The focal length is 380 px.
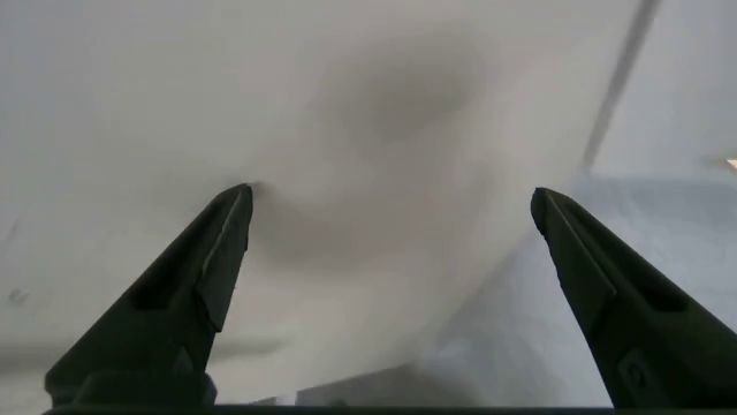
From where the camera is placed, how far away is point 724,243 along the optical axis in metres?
0.540

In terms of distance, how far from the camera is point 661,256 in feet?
1.858

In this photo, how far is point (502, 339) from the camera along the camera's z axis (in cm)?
61.8

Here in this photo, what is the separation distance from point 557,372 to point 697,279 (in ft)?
0.794

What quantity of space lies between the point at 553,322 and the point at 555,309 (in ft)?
0.067

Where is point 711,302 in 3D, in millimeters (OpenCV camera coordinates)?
(491, 138, 529)

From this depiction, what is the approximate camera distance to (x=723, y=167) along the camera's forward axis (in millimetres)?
434

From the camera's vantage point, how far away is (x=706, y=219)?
55.7cm

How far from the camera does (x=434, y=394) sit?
0.632 meters

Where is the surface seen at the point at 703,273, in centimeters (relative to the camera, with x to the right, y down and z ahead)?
(49.1, 9.9, 54.1)

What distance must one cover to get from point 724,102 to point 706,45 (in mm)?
88

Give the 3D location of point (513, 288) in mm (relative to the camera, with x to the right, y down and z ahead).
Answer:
(249, 141, 636)

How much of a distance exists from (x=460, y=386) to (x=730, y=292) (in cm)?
41.1

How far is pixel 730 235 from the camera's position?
540 mm

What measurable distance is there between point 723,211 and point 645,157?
0.751 feet

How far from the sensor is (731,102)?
328 mm

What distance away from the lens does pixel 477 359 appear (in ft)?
2.044
